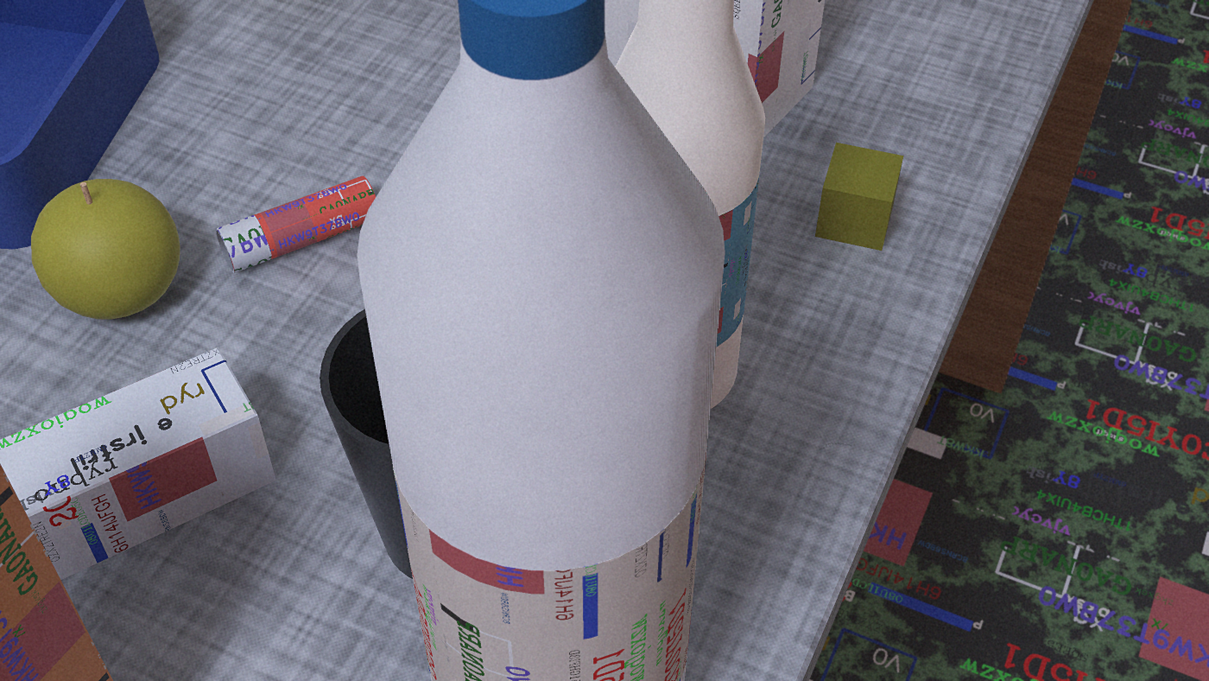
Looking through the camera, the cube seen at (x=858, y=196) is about 0.661 metres away.
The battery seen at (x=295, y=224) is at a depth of 0.665 metres.
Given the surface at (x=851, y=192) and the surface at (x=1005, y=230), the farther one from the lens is the surface at (x=1005, y=230).
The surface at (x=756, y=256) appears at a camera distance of 0.679 metres.
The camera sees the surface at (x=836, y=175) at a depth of 0.668 metres.
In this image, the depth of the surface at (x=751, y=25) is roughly 0.664 metres.
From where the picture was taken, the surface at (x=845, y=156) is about 0.676 metres away.
